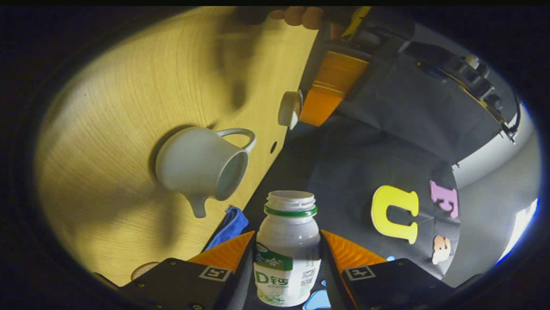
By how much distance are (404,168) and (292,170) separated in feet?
1.90

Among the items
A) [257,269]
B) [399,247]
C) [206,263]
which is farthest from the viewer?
[399,247]

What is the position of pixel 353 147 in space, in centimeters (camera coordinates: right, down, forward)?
(37.2, -5.3, 77.3)

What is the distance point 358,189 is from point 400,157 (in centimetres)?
35.5

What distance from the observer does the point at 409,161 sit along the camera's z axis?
72.9cm

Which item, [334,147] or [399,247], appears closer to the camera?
[399,247]

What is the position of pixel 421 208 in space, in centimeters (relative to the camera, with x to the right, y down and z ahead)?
(68.6, 24.1, 56.0)

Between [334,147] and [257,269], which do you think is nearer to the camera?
[257,269]

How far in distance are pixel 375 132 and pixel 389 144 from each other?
109 mm

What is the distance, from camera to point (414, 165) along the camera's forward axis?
713 millimetres

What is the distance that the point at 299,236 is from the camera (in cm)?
10.7

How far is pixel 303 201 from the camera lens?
0.12m

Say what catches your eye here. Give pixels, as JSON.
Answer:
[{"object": "white teapot", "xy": [196, 168]}, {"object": "white water bottle", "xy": [286, 266]}, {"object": "round teapot lid", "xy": [289, 109]}]

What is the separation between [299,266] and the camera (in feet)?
0.33

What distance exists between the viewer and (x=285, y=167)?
0.71 m

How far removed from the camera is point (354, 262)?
78 millimetres

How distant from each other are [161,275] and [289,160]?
696 millimetres

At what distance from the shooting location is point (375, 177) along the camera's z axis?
69.0 centimetres
